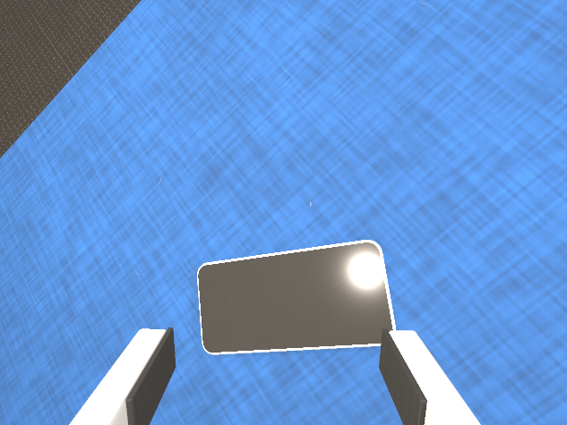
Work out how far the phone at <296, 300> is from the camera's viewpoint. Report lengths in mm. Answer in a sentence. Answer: It's roughly 256 mm from the lens.
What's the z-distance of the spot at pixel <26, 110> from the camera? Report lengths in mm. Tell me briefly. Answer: About 1345 mm from the camera.
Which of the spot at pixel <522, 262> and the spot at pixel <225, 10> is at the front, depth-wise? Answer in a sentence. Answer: I'd say the spot at pixel <522, 262>.
